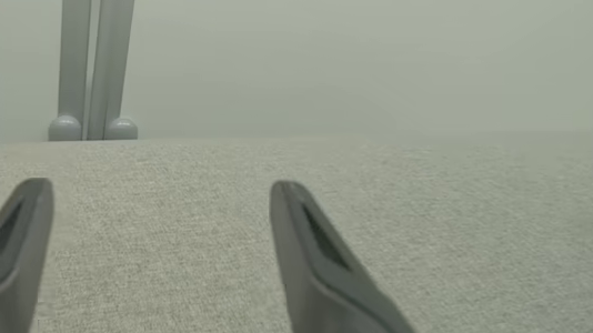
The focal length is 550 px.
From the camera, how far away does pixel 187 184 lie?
0.313 meters

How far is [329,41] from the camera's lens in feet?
2.459

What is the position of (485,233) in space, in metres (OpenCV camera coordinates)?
(0.104, 0.038, 0.349)

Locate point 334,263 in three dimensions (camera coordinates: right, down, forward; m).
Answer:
(0.006, 0.015, 0.090)

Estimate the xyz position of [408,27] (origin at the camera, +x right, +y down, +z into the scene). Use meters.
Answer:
(0.145, -0.189, 0.803)

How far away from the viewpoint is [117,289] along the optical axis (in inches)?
8.61

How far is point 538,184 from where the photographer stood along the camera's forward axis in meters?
0.445

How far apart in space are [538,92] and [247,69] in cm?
54.1

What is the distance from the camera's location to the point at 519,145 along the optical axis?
1.721ft

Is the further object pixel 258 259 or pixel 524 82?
pixel 524 82

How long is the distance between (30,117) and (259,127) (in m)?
0.311

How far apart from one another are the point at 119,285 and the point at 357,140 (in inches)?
10.41

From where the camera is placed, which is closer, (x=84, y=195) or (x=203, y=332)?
(x=203, y=332)

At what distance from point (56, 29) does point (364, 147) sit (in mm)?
363

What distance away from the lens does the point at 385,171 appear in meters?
0.400

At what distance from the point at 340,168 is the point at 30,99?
0.396m

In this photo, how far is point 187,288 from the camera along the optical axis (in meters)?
0.231

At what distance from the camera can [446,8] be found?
82.0cm

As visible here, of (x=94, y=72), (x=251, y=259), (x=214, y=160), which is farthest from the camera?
(x=94, y=72)

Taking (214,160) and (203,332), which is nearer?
(203,332)

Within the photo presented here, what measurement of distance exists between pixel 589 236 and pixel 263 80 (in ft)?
1.426

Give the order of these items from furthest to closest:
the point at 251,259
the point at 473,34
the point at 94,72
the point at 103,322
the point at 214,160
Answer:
the point at 473,34 → the point at 94,72 → the point at 214,160 → the point at 251,259 → the point at 103,322

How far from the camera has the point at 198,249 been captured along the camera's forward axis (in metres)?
0.258
